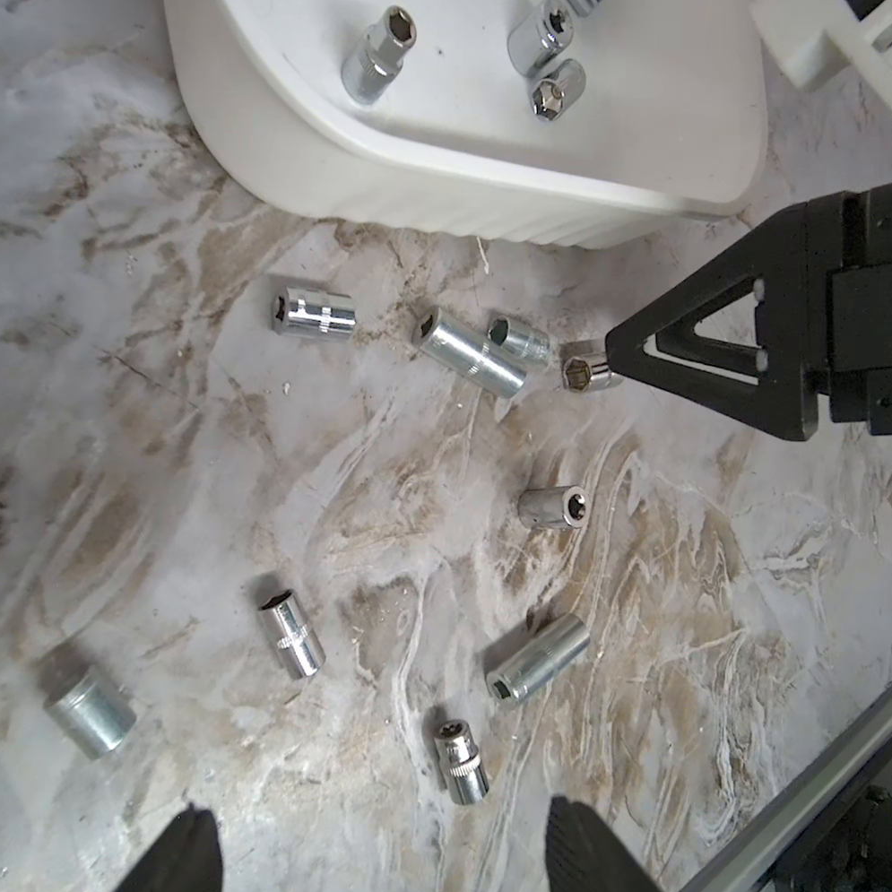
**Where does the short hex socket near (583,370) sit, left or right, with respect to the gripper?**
right

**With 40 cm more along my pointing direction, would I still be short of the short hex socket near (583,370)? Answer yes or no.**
No.

